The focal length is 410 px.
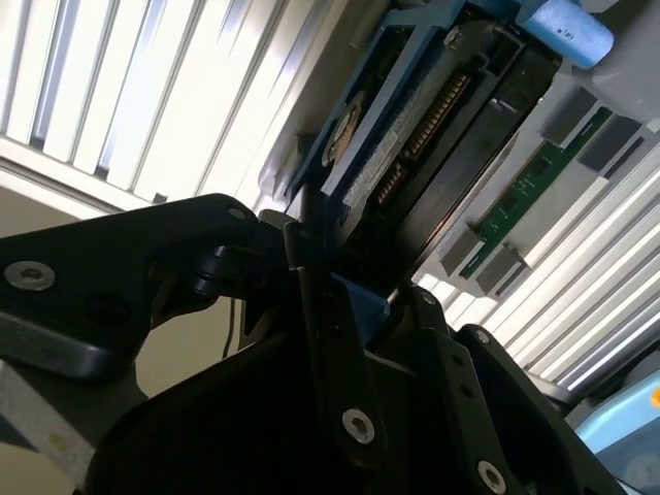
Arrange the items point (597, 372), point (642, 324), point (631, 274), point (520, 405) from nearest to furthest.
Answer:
point (520, 405), point (631, 274), point (642, 324), point (597, 372)

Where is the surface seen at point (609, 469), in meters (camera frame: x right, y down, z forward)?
(0.289, 0.230, 0.415)

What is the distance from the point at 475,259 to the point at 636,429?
261mm

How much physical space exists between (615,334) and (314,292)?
15.26 inches

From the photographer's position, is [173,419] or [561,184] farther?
[561,184]

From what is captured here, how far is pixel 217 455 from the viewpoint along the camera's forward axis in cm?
6.1

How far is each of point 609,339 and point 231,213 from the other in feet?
1.31

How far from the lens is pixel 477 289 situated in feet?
1.05

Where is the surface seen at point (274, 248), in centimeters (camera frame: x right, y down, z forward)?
(-1.5, 0.1, 11.2)

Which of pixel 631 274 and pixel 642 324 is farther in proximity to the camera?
pixel 642 324

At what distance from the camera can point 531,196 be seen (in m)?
0.26

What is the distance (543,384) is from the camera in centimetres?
40.0

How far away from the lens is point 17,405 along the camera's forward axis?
0.201 ft

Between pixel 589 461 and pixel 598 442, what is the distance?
1.278 ft

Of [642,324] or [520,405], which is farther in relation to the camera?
[642,324]

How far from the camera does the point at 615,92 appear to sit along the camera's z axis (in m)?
0.12

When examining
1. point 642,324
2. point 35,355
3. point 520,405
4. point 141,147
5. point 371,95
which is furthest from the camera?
point 642,324

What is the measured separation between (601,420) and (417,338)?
1.222ft

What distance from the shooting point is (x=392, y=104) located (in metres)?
0.14

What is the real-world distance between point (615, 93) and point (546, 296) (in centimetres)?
25.7

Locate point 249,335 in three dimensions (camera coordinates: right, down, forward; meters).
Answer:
(-0.020, 0.023, 0.102)

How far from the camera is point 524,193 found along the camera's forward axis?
0.26 m

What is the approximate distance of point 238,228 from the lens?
10.4 cm
